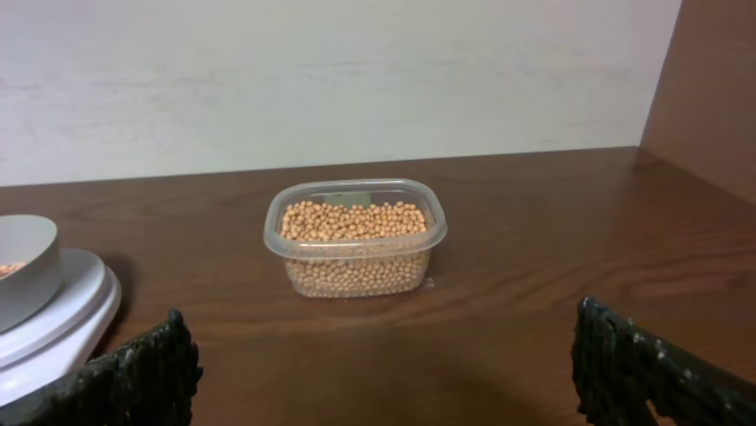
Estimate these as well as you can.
I want to know the distance between the gripper fingertips and the scale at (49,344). I need it in centimeters.
31.0 cm.
How far do the arm's fingertips sit from the bowl at (30,285)? I need it in centimeters.
31.2 cm.
